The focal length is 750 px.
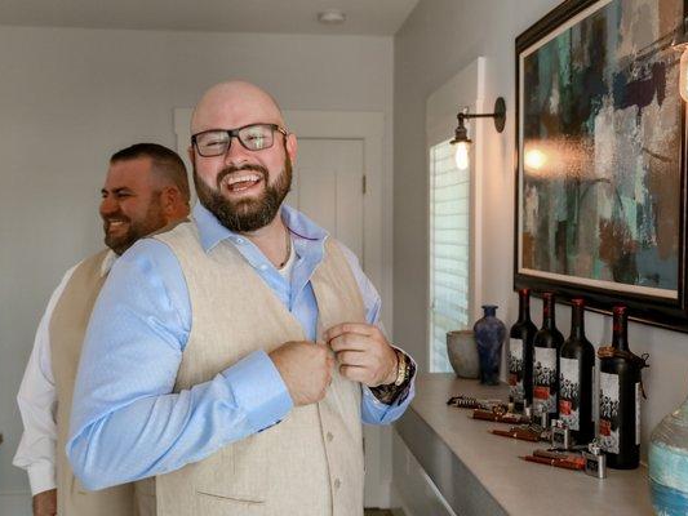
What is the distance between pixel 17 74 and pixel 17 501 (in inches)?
89.2

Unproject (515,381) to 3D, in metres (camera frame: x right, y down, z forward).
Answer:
(0.46, 0.33, 2.00)

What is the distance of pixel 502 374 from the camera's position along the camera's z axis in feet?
7.85

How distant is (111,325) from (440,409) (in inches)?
41.5

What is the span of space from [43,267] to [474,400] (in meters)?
2.80

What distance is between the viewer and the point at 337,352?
4.10 ft

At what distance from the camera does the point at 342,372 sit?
1.25 m

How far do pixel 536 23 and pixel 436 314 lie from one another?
1483 mm

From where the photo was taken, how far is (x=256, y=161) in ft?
4.48

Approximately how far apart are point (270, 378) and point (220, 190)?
39 cm

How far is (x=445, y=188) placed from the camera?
310cm

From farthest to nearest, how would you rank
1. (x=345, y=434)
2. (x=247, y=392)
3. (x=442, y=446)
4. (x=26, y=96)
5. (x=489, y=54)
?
(x=26, y=96), (x=489, y=54), (x=442, y=446), (x=345, y=434), (x=247, y=392)

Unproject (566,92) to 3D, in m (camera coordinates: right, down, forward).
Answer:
(0.57, -0.42, 1.91)

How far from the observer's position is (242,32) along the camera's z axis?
4.08 m

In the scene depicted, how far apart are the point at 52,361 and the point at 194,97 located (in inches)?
93.3

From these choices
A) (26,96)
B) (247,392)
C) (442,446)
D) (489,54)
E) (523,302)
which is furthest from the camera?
(26,96)

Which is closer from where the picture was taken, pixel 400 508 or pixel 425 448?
pixel 425 448

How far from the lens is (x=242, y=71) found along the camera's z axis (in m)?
4.10

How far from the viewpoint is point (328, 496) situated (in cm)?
133

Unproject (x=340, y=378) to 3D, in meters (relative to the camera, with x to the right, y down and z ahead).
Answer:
(-0.01, 0.23, 1.41)

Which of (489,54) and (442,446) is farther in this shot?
(489,54)

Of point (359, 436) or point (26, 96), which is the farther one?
point (26, 96)

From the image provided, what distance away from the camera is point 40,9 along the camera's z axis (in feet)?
11.8
